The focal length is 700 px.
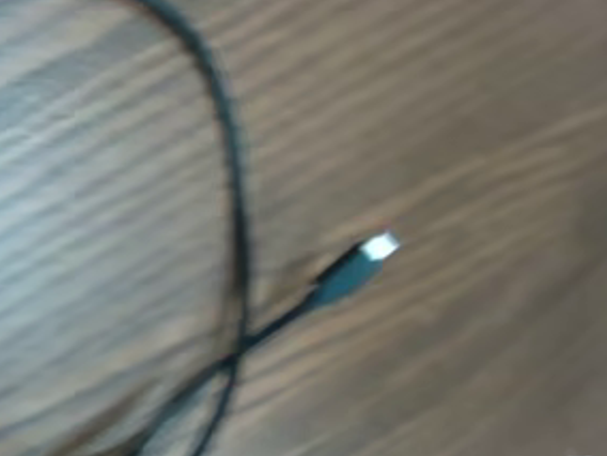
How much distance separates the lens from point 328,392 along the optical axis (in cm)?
27.9

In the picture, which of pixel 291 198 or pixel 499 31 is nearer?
pixel 291 198

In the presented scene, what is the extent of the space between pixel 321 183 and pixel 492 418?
0.138m

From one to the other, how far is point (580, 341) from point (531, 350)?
3.4cm

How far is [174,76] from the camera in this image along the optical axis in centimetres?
24.8

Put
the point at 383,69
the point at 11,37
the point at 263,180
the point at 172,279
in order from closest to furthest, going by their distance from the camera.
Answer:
the point at 11,37, the point at 172,279, the point at 263,180, the point at 383,69

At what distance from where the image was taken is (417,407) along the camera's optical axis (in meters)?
0.303

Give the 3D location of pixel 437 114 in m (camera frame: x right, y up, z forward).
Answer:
(0.056, 0.049, 0.312)

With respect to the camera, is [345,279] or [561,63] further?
[561,63]

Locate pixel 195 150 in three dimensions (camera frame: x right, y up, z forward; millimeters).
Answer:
(-40, 28, 251)

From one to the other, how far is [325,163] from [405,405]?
0.354ft

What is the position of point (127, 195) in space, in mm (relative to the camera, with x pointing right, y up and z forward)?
(-62, 11, 237)

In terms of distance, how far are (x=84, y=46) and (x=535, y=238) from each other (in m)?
0.223

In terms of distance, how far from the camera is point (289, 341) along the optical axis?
270mm

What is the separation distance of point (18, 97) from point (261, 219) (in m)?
0.098

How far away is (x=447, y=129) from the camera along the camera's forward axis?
0.315 metres

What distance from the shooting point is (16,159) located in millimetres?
218

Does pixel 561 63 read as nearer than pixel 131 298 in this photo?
No

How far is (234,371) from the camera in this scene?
0.843 ft

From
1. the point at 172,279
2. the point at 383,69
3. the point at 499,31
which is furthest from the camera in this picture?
the point at 499,31

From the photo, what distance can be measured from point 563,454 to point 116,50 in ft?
0.917

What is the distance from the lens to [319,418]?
0.907 feet

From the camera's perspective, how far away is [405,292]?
30.1cm
